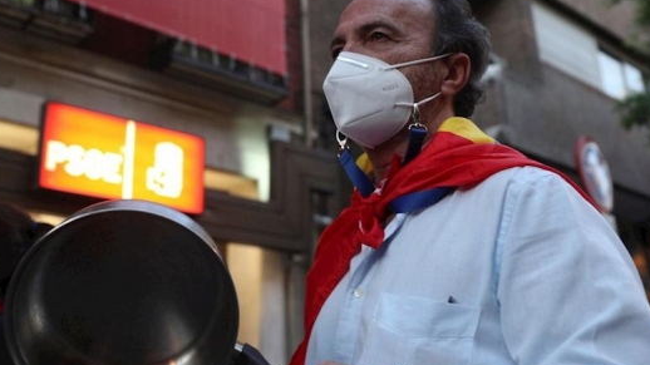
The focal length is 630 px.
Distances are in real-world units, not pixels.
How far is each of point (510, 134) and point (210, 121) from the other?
4.91 m

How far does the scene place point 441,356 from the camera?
1.23m

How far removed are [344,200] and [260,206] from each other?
75.8 inches

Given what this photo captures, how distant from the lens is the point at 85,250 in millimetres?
1137

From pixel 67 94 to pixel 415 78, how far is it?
589 centimetres

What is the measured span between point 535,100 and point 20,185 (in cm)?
853

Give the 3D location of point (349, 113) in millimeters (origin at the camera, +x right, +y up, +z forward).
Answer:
(67, 195, 1797)

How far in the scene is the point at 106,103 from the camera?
698cm

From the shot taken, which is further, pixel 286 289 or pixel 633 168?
pixel 633 168

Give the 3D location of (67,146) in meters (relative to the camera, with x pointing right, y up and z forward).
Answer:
(-2.58, 0.36, 6.13)

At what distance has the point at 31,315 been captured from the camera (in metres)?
1.14

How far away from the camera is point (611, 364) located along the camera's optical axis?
107cm

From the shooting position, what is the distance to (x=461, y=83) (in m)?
1.79

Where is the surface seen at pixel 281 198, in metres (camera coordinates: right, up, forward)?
(-0.53, -0.20, 7.66)

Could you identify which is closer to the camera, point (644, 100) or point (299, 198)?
point (299, 198)

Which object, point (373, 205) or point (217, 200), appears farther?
point (217, 200)

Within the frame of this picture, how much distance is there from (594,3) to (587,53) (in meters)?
1.20

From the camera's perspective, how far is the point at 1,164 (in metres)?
5.65

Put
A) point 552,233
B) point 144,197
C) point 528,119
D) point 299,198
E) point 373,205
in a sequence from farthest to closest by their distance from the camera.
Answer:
point 528,119 → point 299,198 → point 144,197 → point 373,205 → point 552,233

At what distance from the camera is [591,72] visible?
13.5m

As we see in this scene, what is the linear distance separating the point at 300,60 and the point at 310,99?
2.11 ft

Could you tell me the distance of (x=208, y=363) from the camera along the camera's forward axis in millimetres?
1146

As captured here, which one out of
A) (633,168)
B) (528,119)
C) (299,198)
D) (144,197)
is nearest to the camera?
(144,197)
